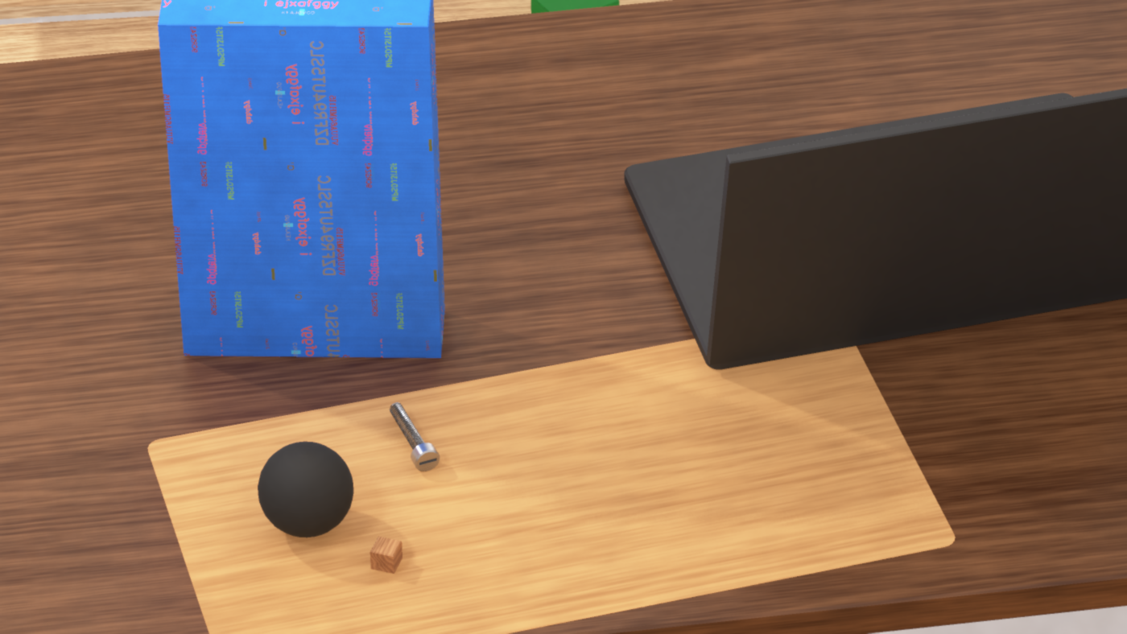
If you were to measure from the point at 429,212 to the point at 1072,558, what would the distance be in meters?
0.52

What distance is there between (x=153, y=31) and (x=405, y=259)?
146.0cm

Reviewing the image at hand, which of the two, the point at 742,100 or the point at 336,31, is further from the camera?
the point at 742,100

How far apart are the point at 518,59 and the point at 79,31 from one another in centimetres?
115.6

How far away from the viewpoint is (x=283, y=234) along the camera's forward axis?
140.96 inches

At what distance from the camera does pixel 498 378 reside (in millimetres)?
3628

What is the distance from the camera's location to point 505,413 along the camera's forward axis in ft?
11.80

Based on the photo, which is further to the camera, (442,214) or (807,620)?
(442,214)

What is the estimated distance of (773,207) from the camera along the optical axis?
3.50 metres

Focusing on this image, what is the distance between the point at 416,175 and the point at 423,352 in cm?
16.1

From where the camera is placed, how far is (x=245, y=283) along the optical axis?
360.9cm

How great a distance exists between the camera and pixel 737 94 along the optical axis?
3.90m

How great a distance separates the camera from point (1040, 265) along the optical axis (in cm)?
363.3

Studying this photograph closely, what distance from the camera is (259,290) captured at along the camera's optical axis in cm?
361.3

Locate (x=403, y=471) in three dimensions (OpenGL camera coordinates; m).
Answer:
(-0.113, -0.110, -3.548)

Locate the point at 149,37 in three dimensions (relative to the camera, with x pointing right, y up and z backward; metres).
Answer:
(-0.412, 0.278, -4.992)
